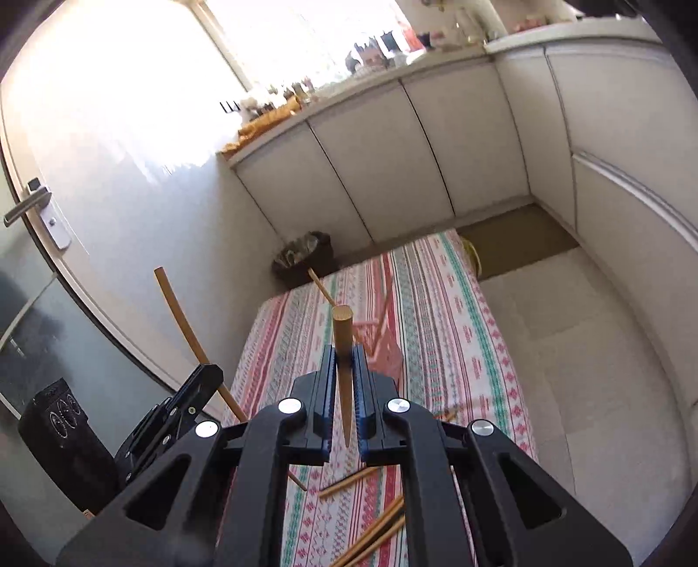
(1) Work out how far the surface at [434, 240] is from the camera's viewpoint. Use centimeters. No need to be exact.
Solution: 65 centimetres
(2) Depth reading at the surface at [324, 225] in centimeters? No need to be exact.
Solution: 120 centimetres
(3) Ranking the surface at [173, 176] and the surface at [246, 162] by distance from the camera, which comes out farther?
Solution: The surface at [246, 162]
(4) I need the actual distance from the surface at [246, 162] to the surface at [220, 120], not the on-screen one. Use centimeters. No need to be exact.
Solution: 32 centimetres
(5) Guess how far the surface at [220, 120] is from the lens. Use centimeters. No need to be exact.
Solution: 102 centimetres
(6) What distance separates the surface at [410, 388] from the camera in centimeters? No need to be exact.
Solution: 40 centimetres
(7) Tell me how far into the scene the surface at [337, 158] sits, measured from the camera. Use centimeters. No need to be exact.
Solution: 99 centimetres
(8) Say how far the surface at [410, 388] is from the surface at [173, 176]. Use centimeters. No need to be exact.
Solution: 93 centimetres
